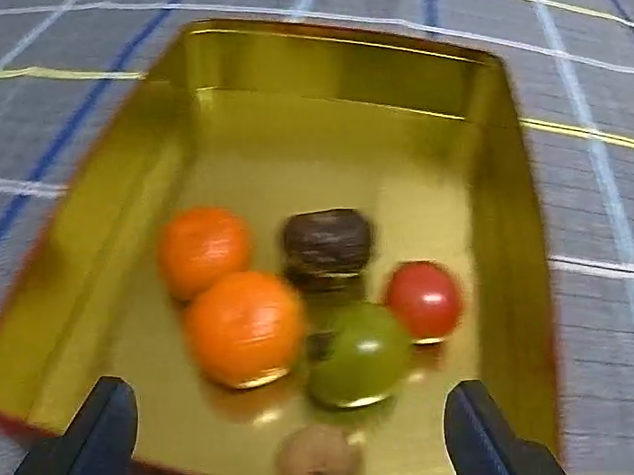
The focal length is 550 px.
Pulling a string tight with the orange fruit at (203, 246) as the anchor and the red tomato at (422, 295) as the far end, which way does it stretch in the image, left or right?
right
To increase the gap between the orange fruit at (203, 246) and the dark wrinkled fruit at (328, 246) by moving only the orange fruit at (203, 246), do I sweep it right or left in the image?
left
